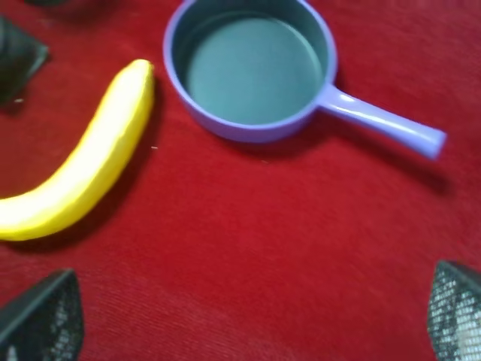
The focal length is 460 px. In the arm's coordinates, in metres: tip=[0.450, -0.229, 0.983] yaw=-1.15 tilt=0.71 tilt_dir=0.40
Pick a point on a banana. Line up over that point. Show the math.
Banana: at (83, 173)
Where the gripper would land: (229, 320)
Offset right in the image ≈ -0.113 m
Offset up in the image ≈ 0.109 m
Image right, in the arm's axes = (cos(yaw), sin(yaw)) = (cos(-1.15), sin(-1.15)) = (0.408, -0.913)
Image up, in the arm's axes = (-sin(yaw), cos(yaw)) = (0.913, 0.408)
Move = offset right · image right + offset up · image up = -0.113 · (0.408, -0.913) + 0.109 · (0.913, 0.408) = (0.053, 0.148) m
New position = tip + move = (0.450, -0.229) + (0.053, 0.148) = (0.503, -0.081) m
Distance to move = √(0.053² + 0.148²) = 0.157 m
Lined up already (within 0.02 m)? 0.157 ≥ 0.02, so no
